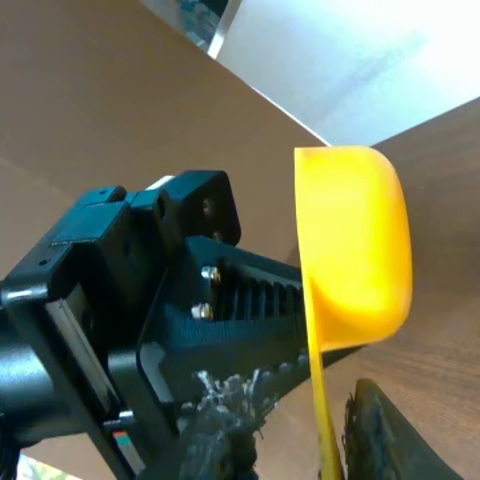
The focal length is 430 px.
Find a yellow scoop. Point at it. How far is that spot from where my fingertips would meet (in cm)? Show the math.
Where the fingertips would meet: pixel (303, 398), depth ≈ 9.5 cm
Yellow scoop: pixel (351, 204), depth ≈ 10.8 cm
Forward = object depth − fingertip depth = 10.8 − 9.5 = 1.3 cm
Right of the fingertips ≈ 1.2 cm
Down from the fingertips ≈ -4.3 cm
Distance = √(forward² + right² + down²) = √(1.3² + 1.2² + (-4.3)²) = 4.6 cm
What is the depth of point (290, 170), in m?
0.949
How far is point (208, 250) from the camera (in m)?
0.163
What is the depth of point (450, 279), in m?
0.452
